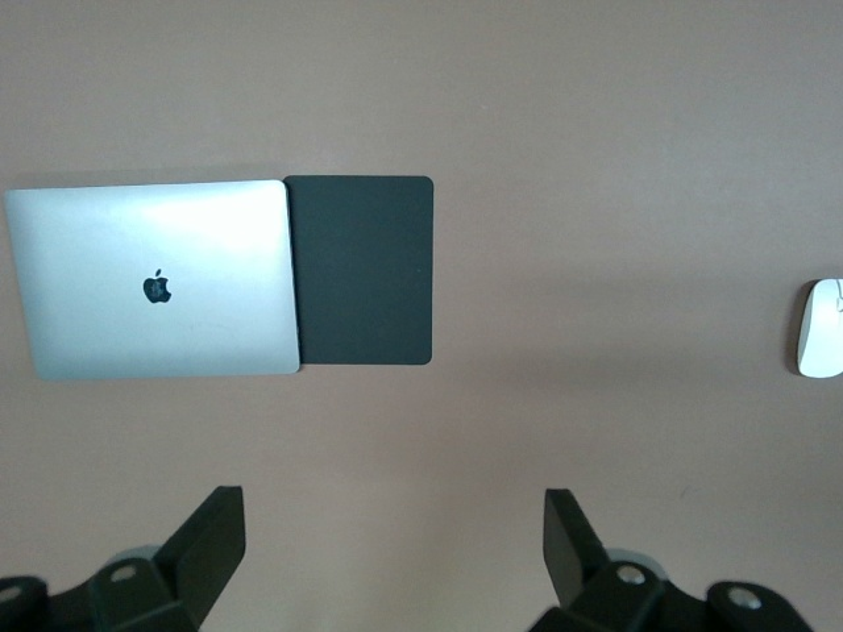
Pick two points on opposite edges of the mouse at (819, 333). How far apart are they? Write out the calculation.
Physical size: about 11.4 cm
Edge pixels: (819, 279), (819, 378)
Size in the image = 378 - 279 = 99 px
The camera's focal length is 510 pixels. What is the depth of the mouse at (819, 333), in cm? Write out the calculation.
Distance from the camera = focal length * physical size / size in the image = 510 * 11.4 / 99 = 58.7 cm
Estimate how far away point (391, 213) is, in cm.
55.1
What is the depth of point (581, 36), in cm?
52.0
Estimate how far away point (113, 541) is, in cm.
62.3
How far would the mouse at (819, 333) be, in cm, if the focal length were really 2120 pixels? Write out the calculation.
Distance from the camera = focal length * physical size / size in the image = 2120 * 11.4 / 99 = 244.1 cm
